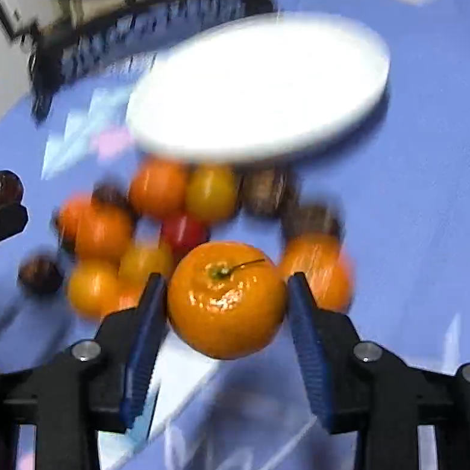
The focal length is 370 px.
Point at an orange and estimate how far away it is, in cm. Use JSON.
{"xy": [225, 299], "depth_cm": 10.2}
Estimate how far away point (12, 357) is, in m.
0.23
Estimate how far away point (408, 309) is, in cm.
18.3
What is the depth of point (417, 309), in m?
0.18
